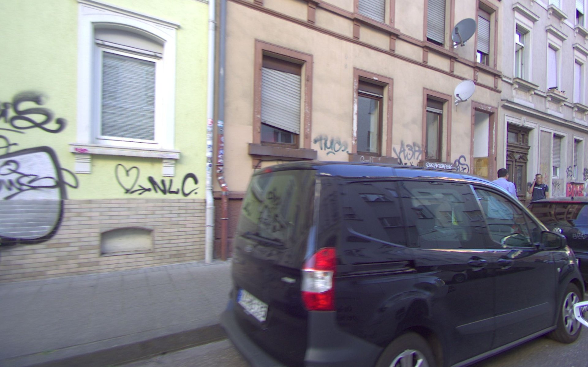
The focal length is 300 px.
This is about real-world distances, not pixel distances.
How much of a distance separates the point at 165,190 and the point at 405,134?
6.13 m

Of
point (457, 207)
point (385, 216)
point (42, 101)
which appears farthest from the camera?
point (42, 101)

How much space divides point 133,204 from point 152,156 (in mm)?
802

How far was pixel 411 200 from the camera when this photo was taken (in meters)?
2.27

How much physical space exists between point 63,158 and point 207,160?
6.68 ft

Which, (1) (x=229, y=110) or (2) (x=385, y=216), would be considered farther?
(1) (x=229, y=110)

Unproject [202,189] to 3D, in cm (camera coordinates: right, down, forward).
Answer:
(-168, 6, 538)

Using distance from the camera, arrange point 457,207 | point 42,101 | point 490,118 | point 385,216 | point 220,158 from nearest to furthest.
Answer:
point 385,216 < point 457,207 < point 42,101 < point 220,158 < point 490,118

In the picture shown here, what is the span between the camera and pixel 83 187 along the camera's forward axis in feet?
14.6

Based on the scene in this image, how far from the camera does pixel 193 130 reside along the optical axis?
208 inches

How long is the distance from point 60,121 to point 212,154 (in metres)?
2.19

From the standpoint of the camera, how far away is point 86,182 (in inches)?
177

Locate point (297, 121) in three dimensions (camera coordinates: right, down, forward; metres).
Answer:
(0.02, -1.33, 6.56)

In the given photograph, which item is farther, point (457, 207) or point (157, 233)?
point (157, 233)

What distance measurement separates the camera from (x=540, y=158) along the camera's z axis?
12.4m

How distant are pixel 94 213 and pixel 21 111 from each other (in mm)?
1581

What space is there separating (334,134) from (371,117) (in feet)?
6.44

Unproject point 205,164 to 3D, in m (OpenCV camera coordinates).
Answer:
(-1.60, -0.36, 5.29)

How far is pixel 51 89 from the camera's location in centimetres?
426

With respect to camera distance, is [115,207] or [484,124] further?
[484,124]

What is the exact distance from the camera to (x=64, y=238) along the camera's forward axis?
4.30 metres

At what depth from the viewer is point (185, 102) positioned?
5177 millimetres

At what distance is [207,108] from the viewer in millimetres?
5280
